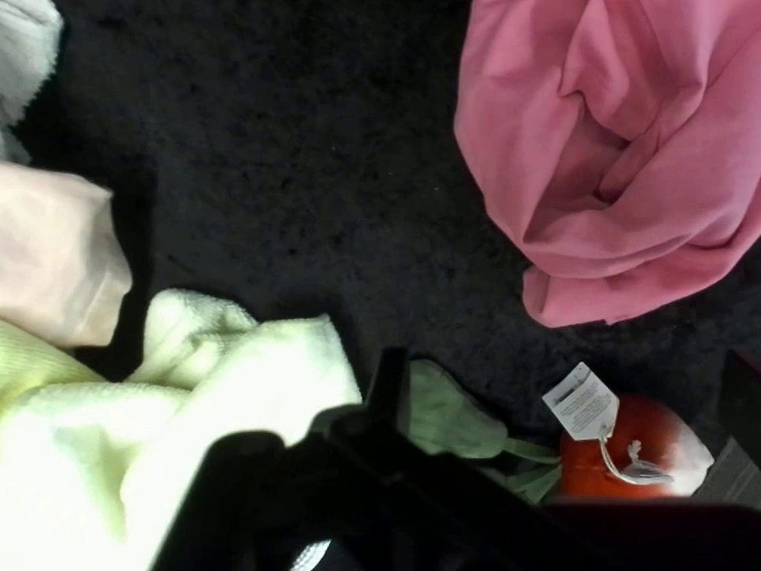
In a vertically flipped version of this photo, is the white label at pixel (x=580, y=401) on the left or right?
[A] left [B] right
B
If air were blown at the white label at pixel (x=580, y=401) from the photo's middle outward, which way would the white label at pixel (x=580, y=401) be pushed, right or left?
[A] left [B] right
B
